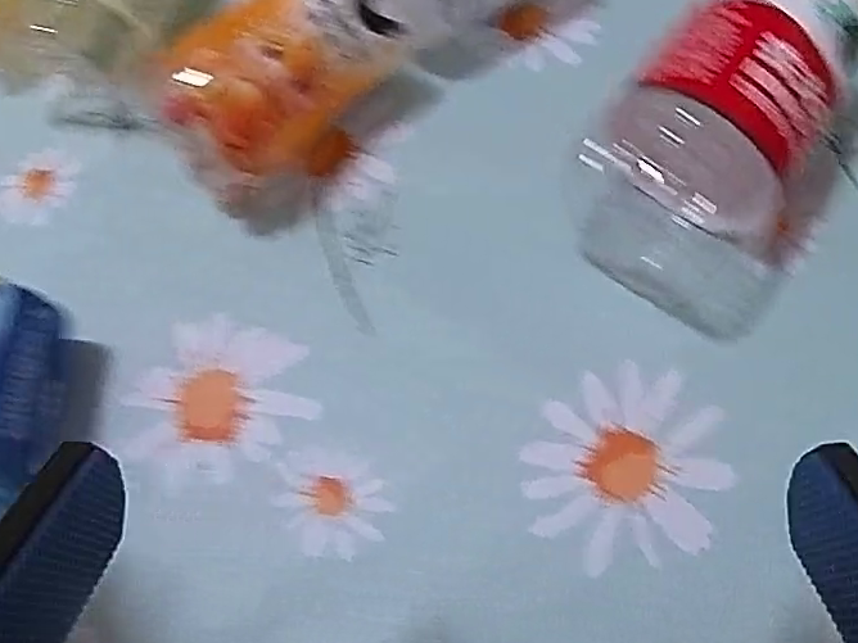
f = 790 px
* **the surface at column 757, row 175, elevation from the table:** 4.8 centimetres
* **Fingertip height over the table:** 11.0 centimetres
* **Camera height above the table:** 24.0 centimetres
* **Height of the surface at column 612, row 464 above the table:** 0.0 centimetres
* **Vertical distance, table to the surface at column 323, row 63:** 4.2 centimetres
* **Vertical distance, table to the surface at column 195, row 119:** 5.1 centimetres
